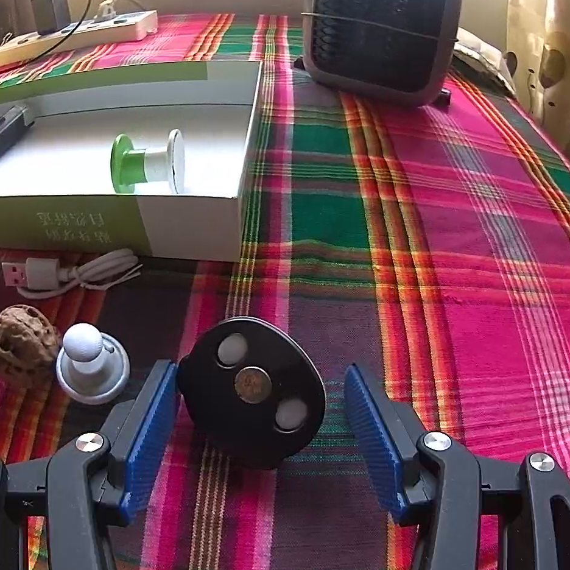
Could a parallel gripper set to 0.03 m close around the black three-button disc? Return JSON.
Answer: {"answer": false}
Which one's nearer, the plaid tablecloth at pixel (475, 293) or the black three-button disc? Return JSON.
Answer: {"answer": "black three-button disc"}
In this picture, how far from the camera is the white knob (m)? A rough figure will do. Return JSON.
Answer: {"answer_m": 0.11}
